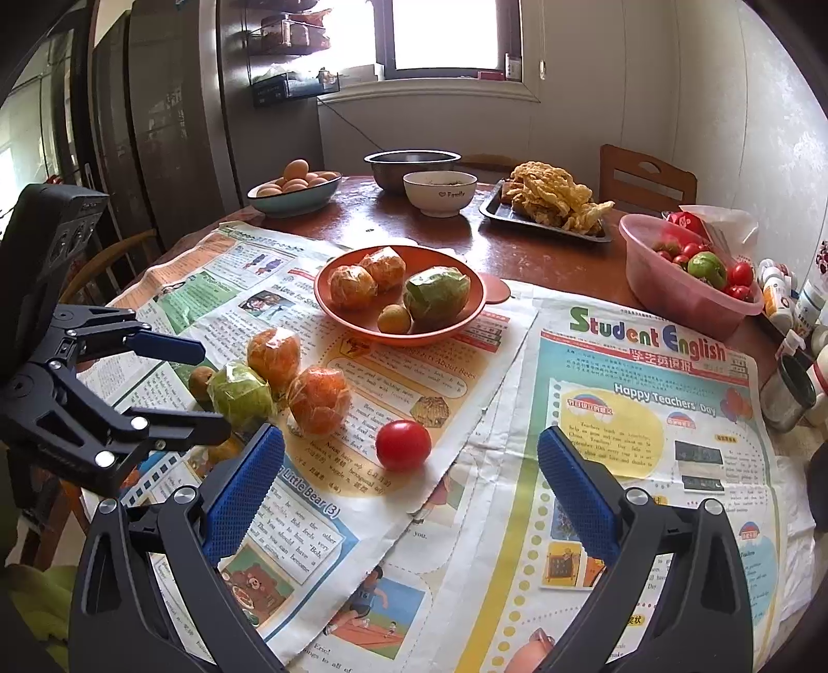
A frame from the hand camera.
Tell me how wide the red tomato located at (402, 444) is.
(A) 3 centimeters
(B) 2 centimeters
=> (A) 3 centimeters
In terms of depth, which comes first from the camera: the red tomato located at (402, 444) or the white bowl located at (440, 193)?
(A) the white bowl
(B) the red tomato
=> (B) the red tomato
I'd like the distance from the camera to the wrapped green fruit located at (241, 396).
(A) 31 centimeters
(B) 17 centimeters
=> (B) 17 centimeters
